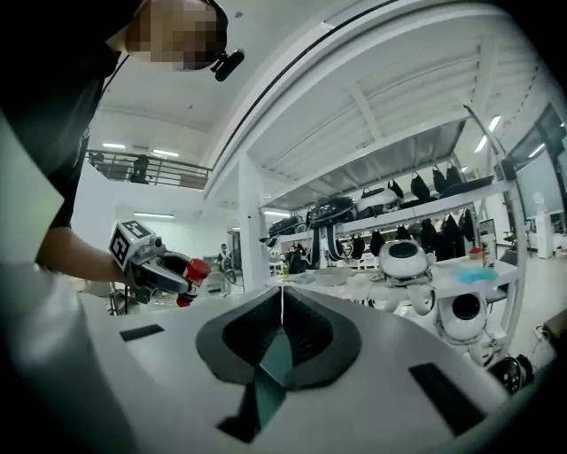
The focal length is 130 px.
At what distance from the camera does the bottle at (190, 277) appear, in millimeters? About 192 millimeters
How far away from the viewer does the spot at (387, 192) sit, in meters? About 0.72 meters
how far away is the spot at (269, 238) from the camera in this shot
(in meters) About 1.25 meters
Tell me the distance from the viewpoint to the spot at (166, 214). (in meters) About 3.07 meters
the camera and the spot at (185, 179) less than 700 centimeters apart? Yes
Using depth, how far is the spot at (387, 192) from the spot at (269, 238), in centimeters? About 101 centimeters
